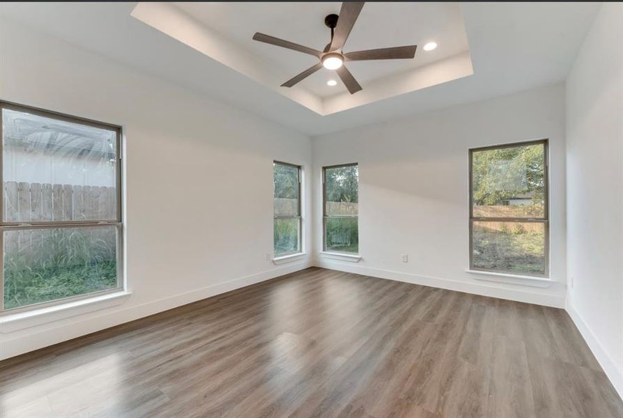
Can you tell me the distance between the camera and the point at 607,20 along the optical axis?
209cm

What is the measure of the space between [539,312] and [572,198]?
1.34 m

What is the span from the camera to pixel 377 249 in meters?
4.83

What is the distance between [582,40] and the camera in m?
2.54

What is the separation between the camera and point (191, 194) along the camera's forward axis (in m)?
3.58

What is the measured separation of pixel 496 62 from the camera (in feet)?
9.57

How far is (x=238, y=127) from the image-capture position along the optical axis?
419 centimetres

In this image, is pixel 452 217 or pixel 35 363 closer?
pixel 35 363

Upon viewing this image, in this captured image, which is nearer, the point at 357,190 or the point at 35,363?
the point at 35,363

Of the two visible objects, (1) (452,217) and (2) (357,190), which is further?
(2) (357,190)

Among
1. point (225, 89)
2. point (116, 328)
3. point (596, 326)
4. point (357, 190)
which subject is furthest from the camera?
point (357, 190)

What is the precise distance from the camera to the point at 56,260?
104 inches

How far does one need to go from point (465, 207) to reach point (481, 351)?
6.97 feet

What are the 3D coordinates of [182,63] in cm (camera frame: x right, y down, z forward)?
(-135, -154, 294)

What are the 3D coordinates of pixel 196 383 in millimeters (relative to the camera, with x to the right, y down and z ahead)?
(-824, 1254, 2006)

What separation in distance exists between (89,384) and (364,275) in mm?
3863

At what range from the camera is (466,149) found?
3.99 meters

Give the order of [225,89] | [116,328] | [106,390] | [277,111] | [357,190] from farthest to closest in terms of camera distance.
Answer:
[357,190] → [277,111] → [225,89] → [116,328] → [106,390]

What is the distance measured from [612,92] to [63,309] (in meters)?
4.82

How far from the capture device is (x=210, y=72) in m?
3.14

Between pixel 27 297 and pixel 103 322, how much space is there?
2.11 ft

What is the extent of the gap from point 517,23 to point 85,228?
439cm

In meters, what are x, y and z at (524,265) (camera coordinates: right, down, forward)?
(2.80, 0.74, 3.67)
